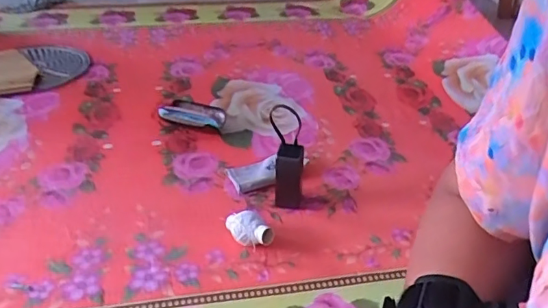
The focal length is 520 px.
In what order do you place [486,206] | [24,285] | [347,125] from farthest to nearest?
[347,125]
[24,285]
[486,206]

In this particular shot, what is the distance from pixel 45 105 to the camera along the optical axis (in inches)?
52.74

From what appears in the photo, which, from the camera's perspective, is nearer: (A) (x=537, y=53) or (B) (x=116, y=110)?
(A) (x=537, y=53)

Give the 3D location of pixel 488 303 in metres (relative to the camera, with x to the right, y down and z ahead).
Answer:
(0.133, 0.093, 0.315)

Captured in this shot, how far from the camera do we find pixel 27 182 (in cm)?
109.6

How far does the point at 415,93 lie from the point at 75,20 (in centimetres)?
110.0

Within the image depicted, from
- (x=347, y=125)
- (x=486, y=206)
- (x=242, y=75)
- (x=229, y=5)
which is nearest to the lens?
(x=486, y=206)

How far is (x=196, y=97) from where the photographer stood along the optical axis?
4.275ft

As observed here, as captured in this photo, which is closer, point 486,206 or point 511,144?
point 511,144

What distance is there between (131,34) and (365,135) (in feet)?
2.767

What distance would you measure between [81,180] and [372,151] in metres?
0.649

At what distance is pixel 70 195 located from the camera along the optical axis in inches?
41.44

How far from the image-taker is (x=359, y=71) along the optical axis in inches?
59.70

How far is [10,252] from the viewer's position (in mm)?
931

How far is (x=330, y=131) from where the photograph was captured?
1255 mm

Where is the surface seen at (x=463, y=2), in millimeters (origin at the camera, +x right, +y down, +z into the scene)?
(658, -526, 1764)

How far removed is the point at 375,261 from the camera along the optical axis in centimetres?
92.5

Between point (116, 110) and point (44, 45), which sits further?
point (44, 45)

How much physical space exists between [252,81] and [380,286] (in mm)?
747

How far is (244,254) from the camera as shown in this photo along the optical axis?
0.928 metres

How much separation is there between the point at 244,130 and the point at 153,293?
0.494 meters

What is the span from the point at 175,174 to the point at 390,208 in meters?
0.456

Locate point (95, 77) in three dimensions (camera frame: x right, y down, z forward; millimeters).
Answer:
(-478, -204, 1404)
